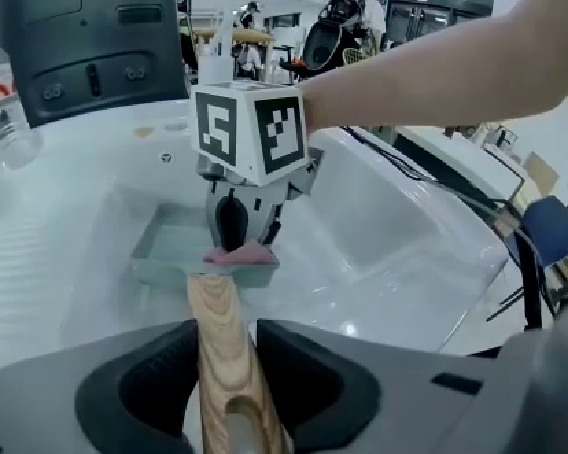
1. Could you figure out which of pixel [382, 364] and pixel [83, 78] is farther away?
pixel [83, 78]
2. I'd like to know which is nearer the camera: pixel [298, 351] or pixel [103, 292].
pixel [298, 351]
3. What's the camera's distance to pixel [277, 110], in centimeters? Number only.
13.7
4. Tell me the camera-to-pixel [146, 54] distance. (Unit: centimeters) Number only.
37.5
